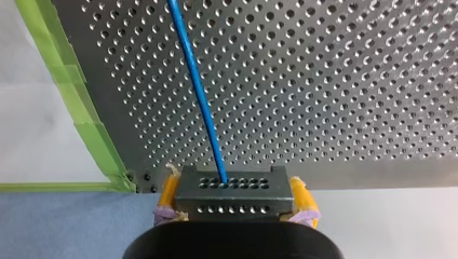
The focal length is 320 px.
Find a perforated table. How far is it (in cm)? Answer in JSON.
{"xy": [334, 81], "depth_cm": 37.1}
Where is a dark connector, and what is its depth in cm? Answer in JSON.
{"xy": [232, 205], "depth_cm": 11.2}
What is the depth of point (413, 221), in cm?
55.6
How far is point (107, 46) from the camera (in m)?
0.370
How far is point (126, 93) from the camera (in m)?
0.411
